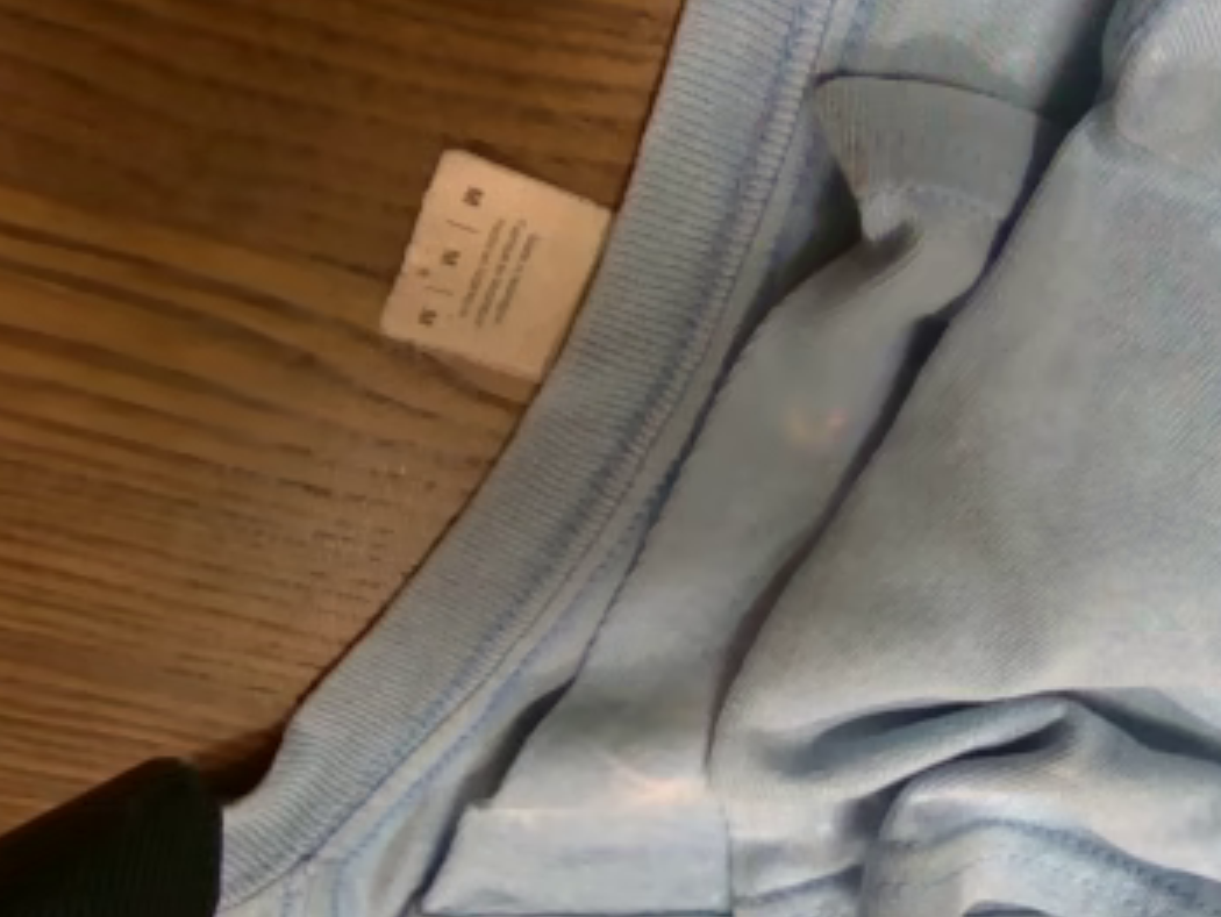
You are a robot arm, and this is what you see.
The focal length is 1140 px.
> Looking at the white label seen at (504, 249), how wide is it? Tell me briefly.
Close to 2.2 cm.
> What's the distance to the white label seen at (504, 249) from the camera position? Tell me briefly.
14.7 cm.
